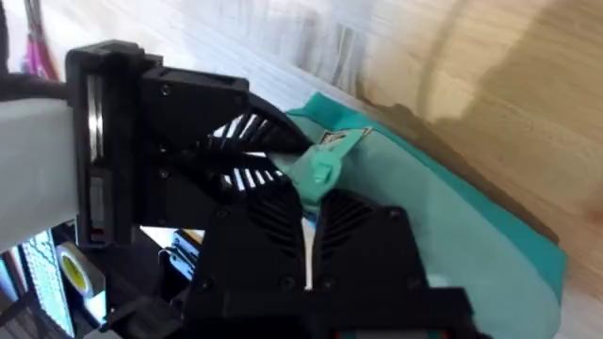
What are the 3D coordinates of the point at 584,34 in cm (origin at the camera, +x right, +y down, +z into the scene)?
(15.3, -7.2, 18.9)

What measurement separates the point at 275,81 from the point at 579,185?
0.775 feet

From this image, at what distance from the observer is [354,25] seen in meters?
0.26

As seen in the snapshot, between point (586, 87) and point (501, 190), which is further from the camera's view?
point (501, 190)

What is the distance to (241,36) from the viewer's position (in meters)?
0.31

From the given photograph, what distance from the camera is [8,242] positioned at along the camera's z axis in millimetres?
141

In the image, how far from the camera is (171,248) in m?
0.49

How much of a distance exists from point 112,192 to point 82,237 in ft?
0.11

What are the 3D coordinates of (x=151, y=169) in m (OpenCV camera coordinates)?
(-0.083, 0.002, 0.185)

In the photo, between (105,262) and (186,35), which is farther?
(105,262)

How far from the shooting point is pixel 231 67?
0.33 m

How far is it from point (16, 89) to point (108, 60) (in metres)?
0.04

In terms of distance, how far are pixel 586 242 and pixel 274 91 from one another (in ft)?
0.84

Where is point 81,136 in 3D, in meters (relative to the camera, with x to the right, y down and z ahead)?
(-0.103, -0.013, 0.159)

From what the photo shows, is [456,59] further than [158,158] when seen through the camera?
Yes

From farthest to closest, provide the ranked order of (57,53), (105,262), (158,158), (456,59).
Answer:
(105,262) > (57,53) > (456,59) > (158,158)

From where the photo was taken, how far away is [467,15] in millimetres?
215

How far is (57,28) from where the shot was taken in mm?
466

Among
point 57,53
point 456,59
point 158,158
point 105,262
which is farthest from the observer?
point 105,262

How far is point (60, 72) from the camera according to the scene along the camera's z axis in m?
0.50

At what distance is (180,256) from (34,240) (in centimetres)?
40.9

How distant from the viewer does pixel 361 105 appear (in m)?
0.27

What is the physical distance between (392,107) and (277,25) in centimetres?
11.9
